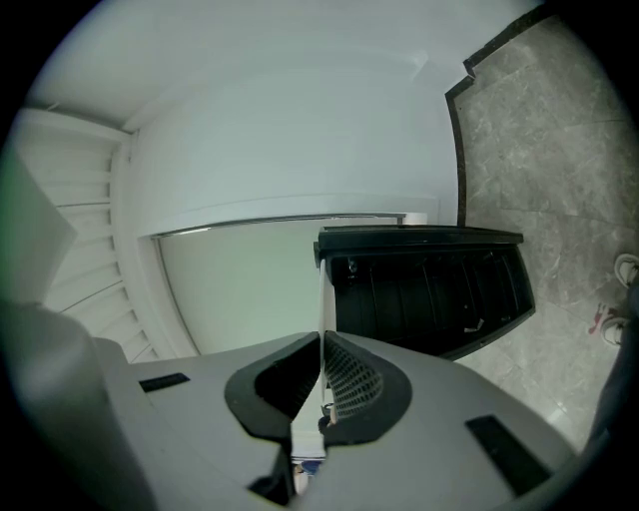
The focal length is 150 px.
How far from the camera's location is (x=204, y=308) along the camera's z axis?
1288mm

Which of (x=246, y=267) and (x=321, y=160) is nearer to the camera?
(x=321, y=160)

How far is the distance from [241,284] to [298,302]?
1.751 feet

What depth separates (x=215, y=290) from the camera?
124.8 cm

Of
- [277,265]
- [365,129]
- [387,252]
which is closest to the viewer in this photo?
[387,252]

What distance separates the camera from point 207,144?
2.679 feet

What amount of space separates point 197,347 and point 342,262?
222.5cm

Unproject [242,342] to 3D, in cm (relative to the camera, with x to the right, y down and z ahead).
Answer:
(-84.8, 93.4, 135.7)

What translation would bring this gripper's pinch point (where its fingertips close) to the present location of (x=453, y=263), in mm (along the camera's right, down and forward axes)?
(613, -11, 458)

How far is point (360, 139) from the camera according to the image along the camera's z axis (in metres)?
0.785

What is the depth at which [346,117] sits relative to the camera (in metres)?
0.757

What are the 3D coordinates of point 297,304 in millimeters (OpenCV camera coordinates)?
(-218, 436, 1263)

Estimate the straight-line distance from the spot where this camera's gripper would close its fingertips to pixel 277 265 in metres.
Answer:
1.150

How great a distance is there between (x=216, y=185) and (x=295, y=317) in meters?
1.245

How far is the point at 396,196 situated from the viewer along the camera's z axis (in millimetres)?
855

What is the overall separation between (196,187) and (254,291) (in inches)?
38.40

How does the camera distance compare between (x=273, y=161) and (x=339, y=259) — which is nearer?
(x=339, y=259)

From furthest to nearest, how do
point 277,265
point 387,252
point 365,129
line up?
point 277,265 > point 365,129 > point 387,252

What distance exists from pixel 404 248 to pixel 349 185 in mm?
579

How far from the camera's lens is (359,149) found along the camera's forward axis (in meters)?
0.800

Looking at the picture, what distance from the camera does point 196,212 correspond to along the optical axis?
36.30 inches

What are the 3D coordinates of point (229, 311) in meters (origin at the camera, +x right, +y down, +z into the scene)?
(-0.908, 0.558, 1.286)

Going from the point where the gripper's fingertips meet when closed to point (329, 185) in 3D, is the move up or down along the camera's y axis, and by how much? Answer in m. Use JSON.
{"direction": "up", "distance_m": 0.473}

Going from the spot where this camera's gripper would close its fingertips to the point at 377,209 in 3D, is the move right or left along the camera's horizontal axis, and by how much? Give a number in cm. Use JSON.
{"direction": "right", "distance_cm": 35.2}

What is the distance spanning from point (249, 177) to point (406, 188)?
40.23 inches

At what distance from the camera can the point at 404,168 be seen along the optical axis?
811 mm

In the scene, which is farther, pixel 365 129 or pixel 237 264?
pixel 237 264
